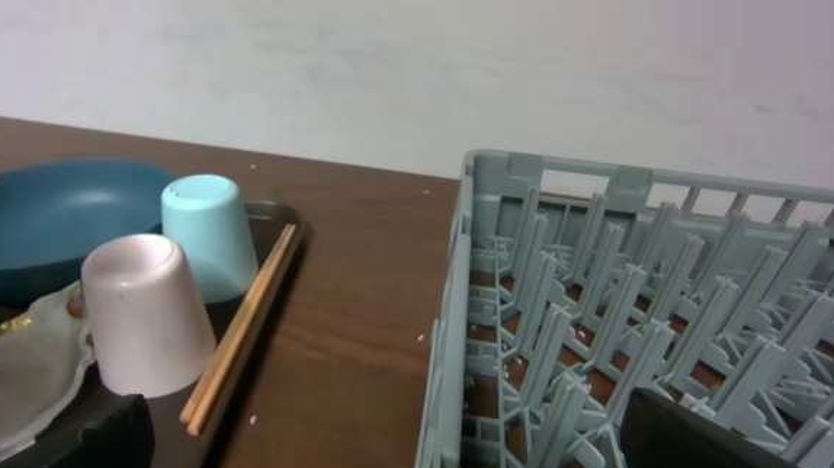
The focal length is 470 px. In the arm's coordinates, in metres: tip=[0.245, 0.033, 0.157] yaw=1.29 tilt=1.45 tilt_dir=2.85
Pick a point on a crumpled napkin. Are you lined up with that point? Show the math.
Crumpled napkin: at (2, 385)
Where the gripper would land if lowered vertically: below the image
Offset right in the image ≈ -0.221 m
Offset up in the image ≈ 0.132 m
Image right, in the arm's axes = (cos(yaw), sin(yaw)) = (cos(1.29), sin(1.29)) = (0.277, 0.961)
Image up, in the arm's axes = (-sin(yaw), cos(yaw)) = (-0.961, 0.277)
Move = offset right × image right + offset up × image up = -0.221 × (0.277, 0.961) + 0.132 × (-0.961, 0.277) = (-0.188, -0.176) m
Goal = tip + move = (0.245, 0.033) + (-0.188, -0.176) = (0.057, -0.143) m
Length of the move = √((-0.188)² + (-0.176)²) = 0.258 m
Lined up (within 0.02 m)? 0.258 ≥ 0.02, so no
